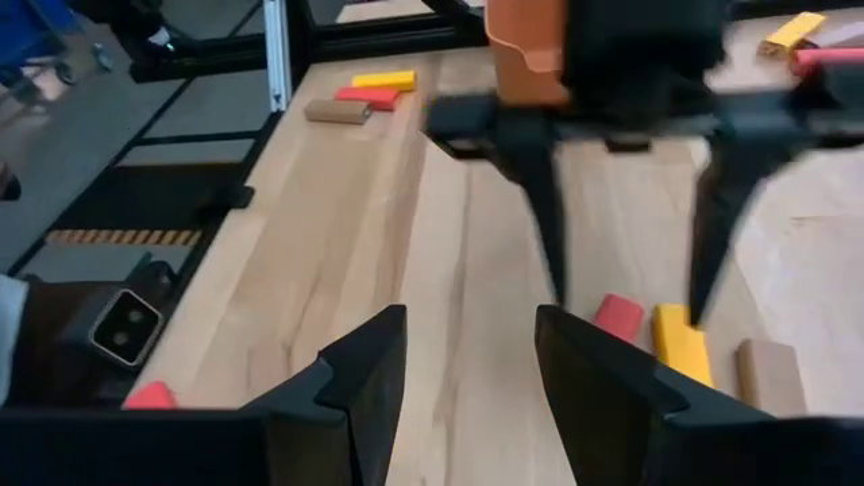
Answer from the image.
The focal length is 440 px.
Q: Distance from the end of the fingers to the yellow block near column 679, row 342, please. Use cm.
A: roughly 19.7 centimetres
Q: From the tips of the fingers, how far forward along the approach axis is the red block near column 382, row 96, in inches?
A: About 16.3 inches, forward only.
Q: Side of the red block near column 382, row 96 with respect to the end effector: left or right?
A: It's left for the red block near column 382, row 96.
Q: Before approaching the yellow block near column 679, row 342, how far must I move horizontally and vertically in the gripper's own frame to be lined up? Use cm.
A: Move the gripper 13.1 centimetres to the right and 8.5 centimetres down.
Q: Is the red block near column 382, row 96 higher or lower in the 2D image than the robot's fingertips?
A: The red block near column 382, row 96 is higher in the 2D image.
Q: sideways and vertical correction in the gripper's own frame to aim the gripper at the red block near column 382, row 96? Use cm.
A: The sideways and vertical offset from the gripper's axis to the red block near column 382, row 96 is 6.9 centimetres to the left and 4.1 centimetres up.
